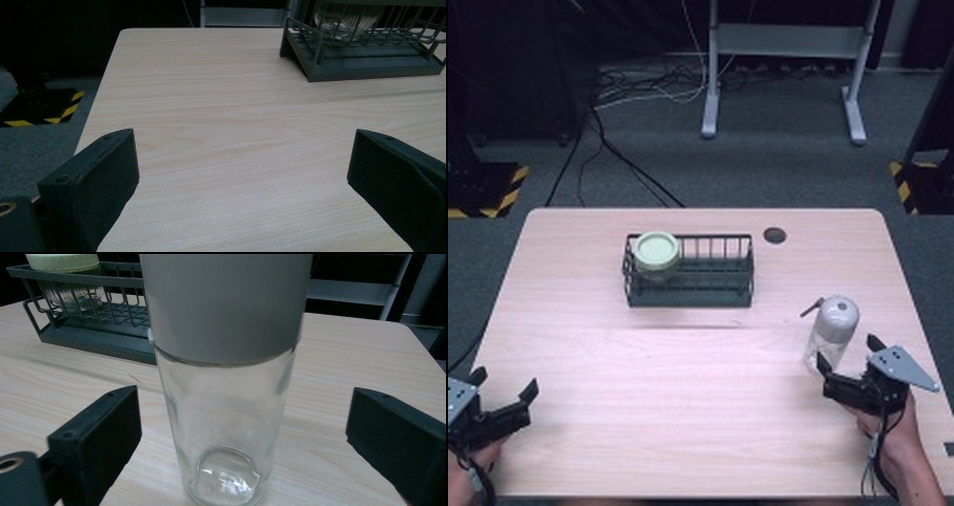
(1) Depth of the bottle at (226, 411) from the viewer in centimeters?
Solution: The depth of the bottle at (226, 411) is 8.7 centimeters.
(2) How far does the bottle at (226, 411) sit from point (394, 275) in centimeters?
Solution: The actual distance between point (394, 275) and the bottle at (226, 411) is close to 211.7 centimeters.
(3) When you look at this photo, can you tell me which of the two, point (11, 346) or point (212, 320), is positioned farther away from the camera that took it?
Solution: Comparing point (212, 320) and point (11, 346), the more distant object is point (11, 346).
